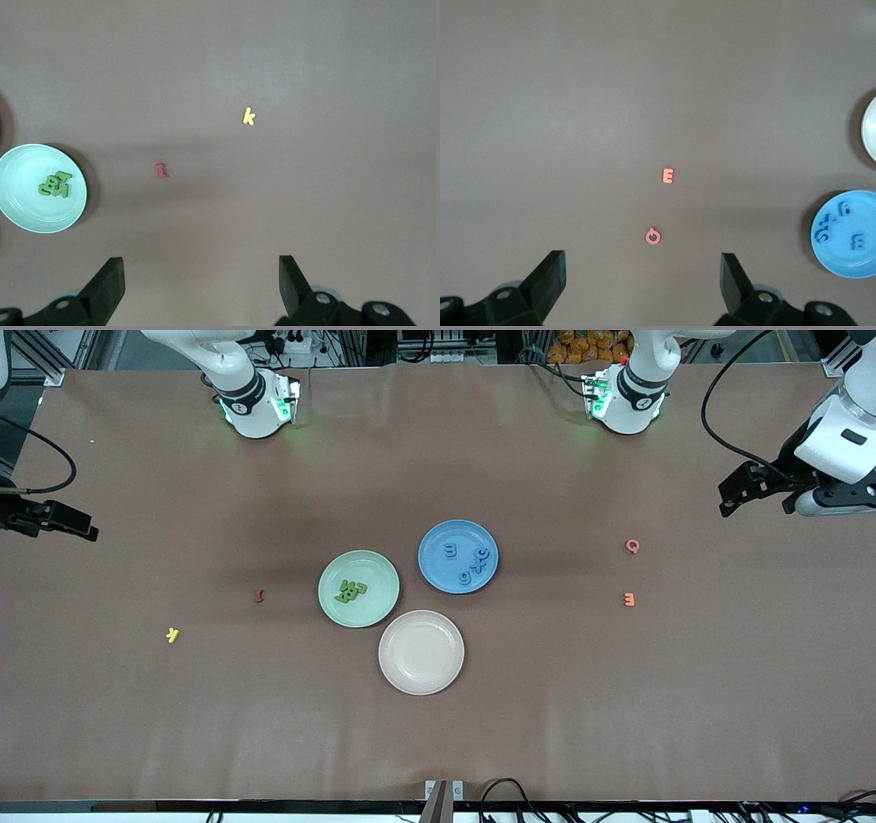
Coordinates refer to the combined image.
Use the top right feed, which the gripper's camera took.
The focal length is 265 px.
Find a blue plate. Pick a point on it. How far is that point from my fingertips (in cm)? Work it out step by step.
Where the fingertips would meet: at (643, 265), depth: about 16.4 cm
Blue plate: at (849, 266), depth: about 59.5 cm
Forward = object depth - fingertip depth = 59.5 - 16.4 = 43.1 cm
Right of the fingertips: about 44.0 cm
Down from the fingertips: about 16.7 cm
Straight-line distance = sqrt(forward^2 + right^2 + down^2) = sqrt(43.1^2 + 44.0^2 + 16.7^2) = 63.8 cm
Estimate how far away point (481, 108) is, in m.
0.61
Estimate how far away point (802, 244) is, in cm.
60.5
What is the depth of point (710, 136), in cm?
59.6
